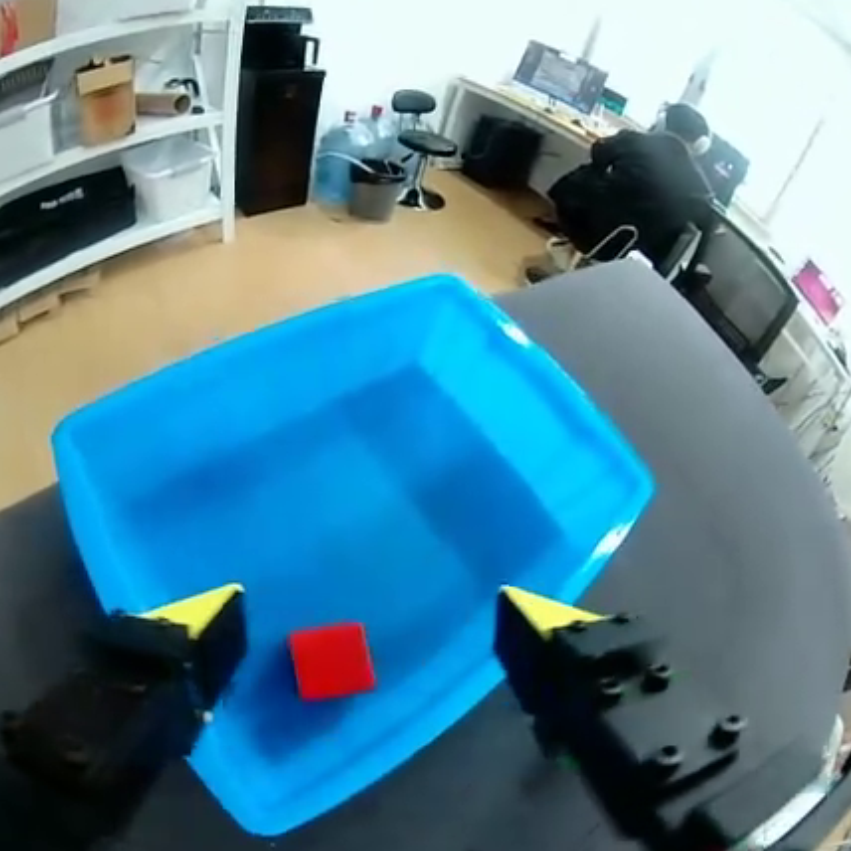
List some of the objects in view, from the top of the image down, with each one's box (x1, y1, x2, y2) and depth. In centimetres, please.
- black stool: [392, 89, 457, 211]; 160.5 cm
- black case: [463, 115, 543, 189]; 207.7 cm
- white plastic box: [121, 137, 215, 223]; 115.4 cm
- trash can: [348, 159, 406, 223]; 161.5 cm
- blue plastic bin: [52, 276, 652, 835]; 23.7 cm
- red cube: [288, 622, 376, 700]; 14.5 cm

